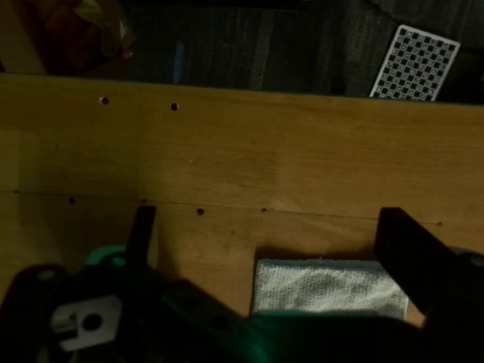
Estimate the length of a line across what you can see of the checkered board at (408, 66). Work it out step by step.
Actual span ≈ 20.4 cm
Opposite edges: (386, 57), (443, 81)
Apparent span = sqrt((443 - 386)^2 + (81 - 57)^2) = 62 px
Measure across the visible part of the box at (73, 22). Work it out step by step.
Actual span ≈ 39.5 cm
Opposite edges: (1, 63), (115, 0)
Apparent span = sqrt((115 - 1)^2 + (63 - 0)^2) = 130 px
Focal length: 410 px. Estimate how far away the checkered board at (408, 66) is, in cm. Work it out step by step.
Depth = focal length * actual span / apparent span = 410 * 20.4 / 62 = 134.9 cm
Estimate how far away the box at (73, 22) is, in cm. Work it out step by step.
Depth = focal length * actual span / apparent span = 410 * 39.5 / 130 = 124.6 cm
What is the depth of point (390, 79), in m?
1.339
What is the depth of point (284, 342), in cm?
8.0
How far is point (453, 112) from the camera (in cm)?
46.1
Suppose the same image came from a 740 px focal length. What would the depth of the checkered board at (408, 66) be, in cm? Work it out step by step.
Depth = focal length * actual span / apparent span = 740 * 20.4 / 62 = 243.5 cm
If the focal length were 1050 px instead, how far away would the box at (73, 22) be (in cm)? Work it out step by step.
Depth = focal length * actual span / apparent span = 1050 * 39.5 / 130 = 319.0 cm
